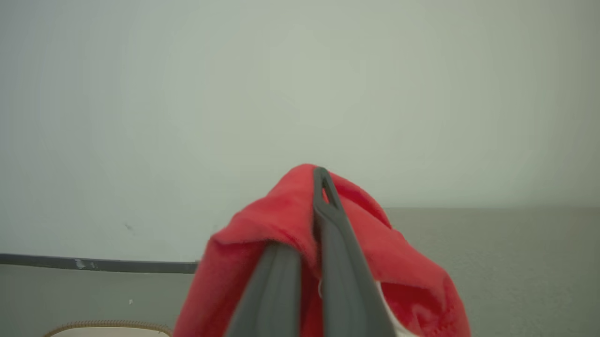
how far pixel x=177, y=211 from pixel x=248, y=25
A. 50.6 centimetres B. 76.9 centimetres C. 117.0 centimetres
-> A
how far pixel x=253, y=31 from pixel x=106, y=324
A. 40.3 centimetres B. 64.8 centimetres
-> B
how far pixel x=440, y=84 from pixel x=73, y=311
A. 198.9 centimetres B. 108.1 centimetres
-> B
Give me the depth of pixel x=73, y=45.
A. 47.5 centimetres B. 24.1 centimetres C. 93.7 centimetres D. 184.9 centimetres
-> A
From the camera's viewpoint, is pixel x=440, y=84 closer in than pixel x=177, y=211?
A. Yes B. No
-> A
